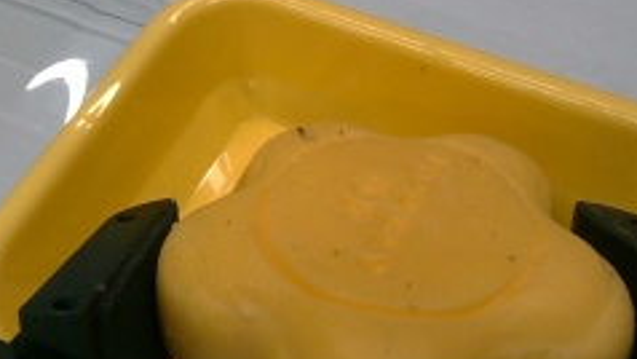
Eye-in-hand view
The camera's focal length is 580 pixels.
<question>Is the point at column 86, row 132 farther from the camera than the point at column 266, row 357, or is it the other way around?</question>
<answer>the point at column 86, row 132</answer>
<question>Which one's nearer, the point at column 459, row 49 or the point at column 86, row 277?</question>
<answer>the point at column 86, row 277</answer>
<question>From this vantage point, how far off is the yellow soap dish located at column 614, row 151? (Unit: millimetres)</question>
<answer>107 millimetres</answer>
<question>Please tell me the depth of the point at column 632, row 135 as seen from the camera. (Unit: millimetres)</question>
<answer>103 millimetres</answer>
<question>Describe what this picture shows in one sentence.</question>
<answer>A scalloped, yellow-orange object with an oval outline on its top sits between two black gripper fingers in a glossy yellow tray on a light grey surface.</answer>
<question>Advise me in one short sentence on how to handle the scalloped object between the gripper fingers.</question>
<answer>Grip it gently but securely from its sides, since its rounded edges could slip.</answer>
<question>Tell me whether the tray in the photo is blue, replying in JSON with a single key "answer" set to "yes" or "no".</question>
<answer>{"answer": "no"}</answer>
